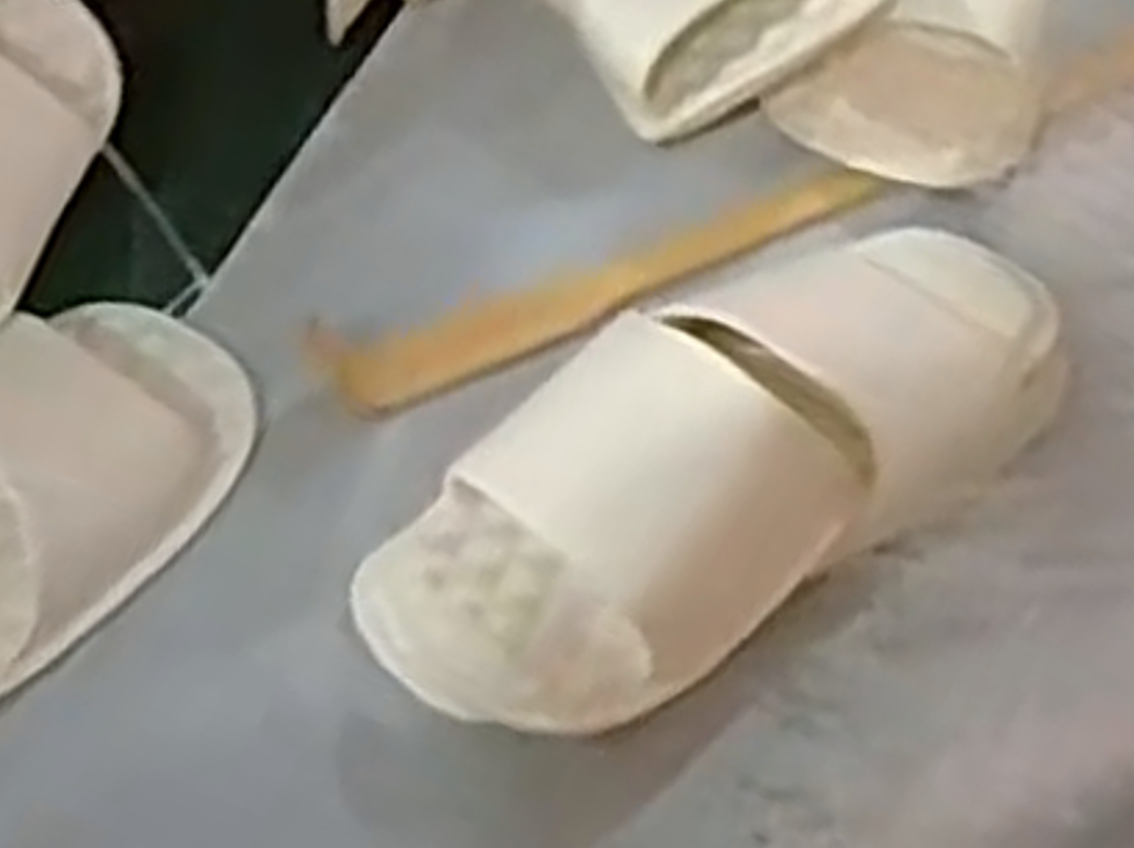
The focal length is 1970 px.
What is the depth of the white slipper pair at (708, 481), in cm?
60.1
